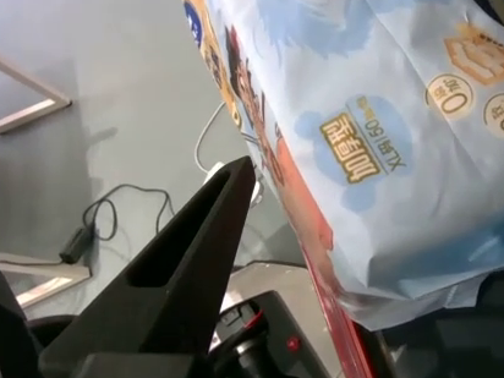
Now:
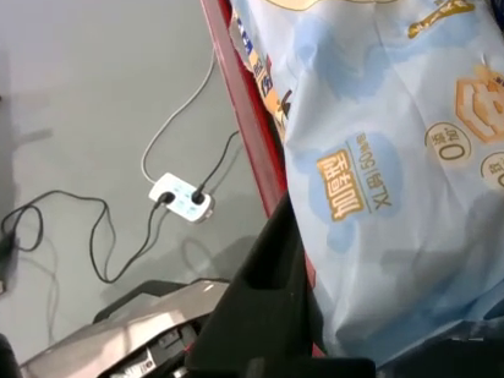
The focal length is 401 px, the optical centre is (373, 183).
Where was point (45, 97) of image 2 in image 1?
[108, 98]
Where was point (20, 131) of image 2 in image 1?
[89, 132]
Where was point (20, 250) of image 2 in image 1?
[100, 239]
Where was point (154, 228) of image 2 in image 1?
hidden
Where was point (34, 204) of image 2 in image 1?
[108, 198]
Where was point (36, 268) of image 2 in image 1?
[114, 255]
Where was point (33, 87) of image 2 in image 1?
[97, 90]
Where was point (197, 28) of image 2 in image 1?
hidden
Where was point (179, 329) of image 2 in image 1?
[238, 308]
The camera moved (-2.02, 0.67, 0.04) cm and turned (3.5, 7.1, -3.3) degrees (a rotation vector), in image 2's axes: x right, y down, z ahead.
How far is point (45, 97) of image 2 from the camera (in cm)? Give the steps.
Match in image 1: (108, 98)
Lens distortion: small
Corrected for the turn = (108, 98) rotated by (-3.5, -7.1, 3.3) degrees = (39, 99)
Parallax in x = 39 - 45 = -6 px, too small to triangulate
Estimated depth: about 138.0 cm
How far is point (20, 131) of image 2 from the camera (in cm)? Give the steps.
Match in image 1: (89, 132)
Lens distortion: small
Corrected for the turn = (89, 132) rotated by (-3.5, -7.1, 3.3) degrees = (13, 133)
Parallax in x = 13 - 20 = -7 px, too small to triangulate
Estimated depth: about 134.4 cm
